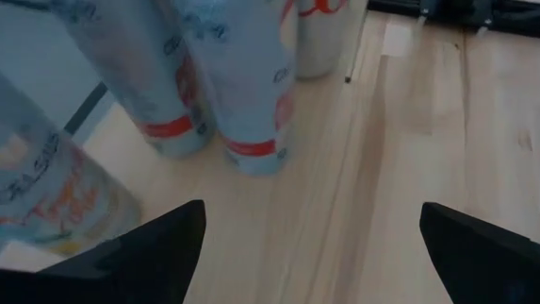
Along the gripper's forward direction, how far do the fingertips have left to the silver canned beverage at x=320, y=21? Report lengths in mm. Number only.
160
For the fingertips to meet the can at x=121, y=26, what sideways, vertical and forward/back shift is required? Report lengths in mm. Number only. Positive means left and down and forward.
[+94, -68, +62]
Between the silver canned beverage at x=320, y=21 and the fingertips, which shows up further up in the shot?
the silver canned beverage at x=320, y=21
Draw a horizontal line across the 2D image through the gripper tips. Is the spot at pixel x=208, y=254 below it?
yes
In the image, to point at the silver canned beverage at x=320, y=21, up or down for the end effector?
up
